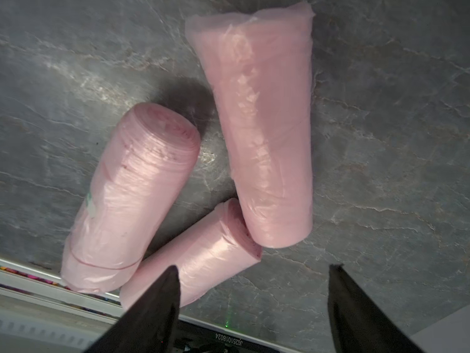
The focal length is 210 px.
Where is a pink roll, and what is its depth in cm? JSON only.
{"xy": [254, 51], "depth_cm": 8.9}
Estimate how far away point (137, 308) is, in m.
0.072
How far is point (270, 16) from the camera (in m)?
0.084
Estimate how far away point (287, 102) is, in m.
0.102
